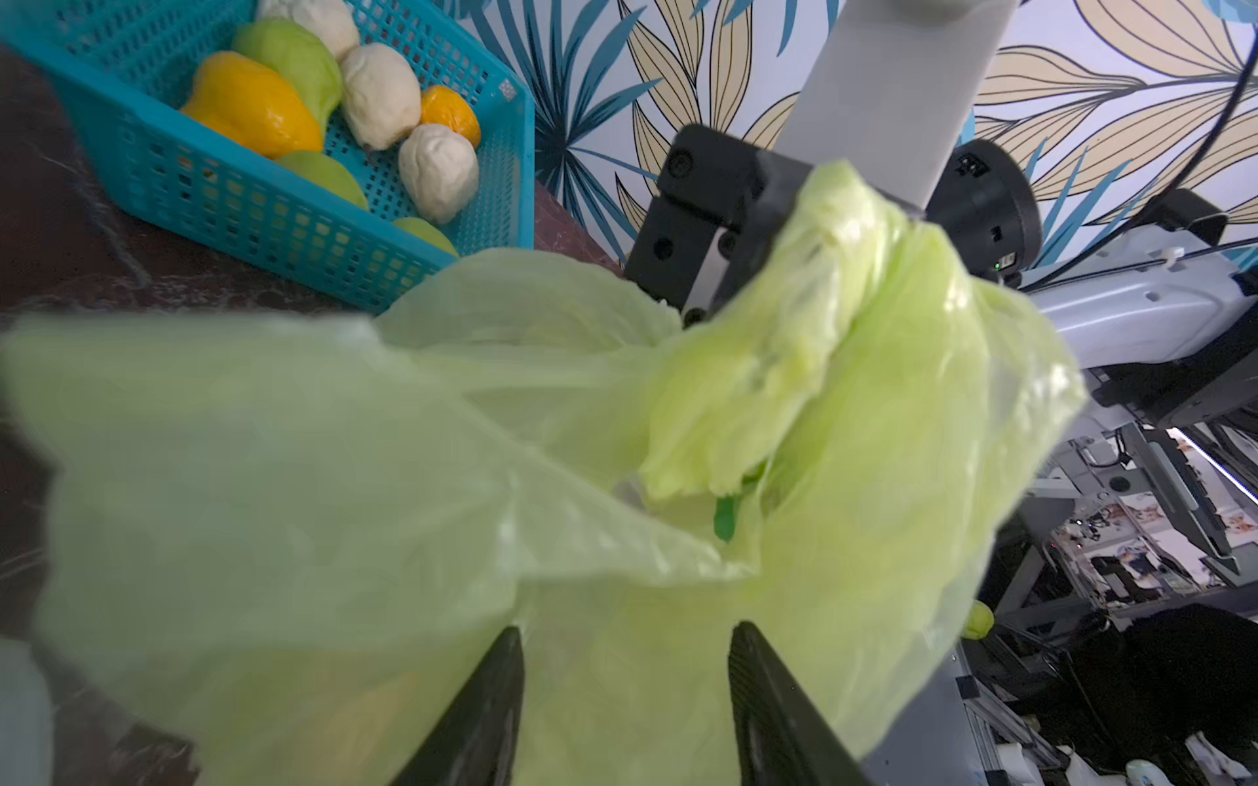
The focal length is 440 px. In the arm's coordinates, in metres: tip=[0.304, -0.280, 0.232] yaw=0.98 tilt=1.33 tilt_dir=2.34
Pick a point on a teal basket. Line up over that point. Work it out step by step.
Teal basket: pixel (120, 53)
Where the gripper would land: (347, 761)
Offset right in the picture ≈ -0.259 m
Offset up in the picture ≈ 0.277 m
Picture right, in the arm's axes = (cos(yaw), sin(yaw)) = (cos(0.98), sin(0.98)) = (0.557, 0.830)
Picture up, in the arm's axes = (-sin(yaw), cos(yaw)) = (-0.830, 0.557)
Move = offset right × picture right + offset up × picture up = -0.259 × (0.557, 0.830) + 0.277 × (-0.830, 0.557) = (-0.374, -0.061) m
New position = tip + move = (0.304, -0.280) + (-0.374, -0.061) = (-0.070, -0.341) m
Distance to move = √((-0.374)² + (-0.061)²) = 0.379 m
Already lined up (within 0.02 m)? 0.379 ≥ 0.02, so no
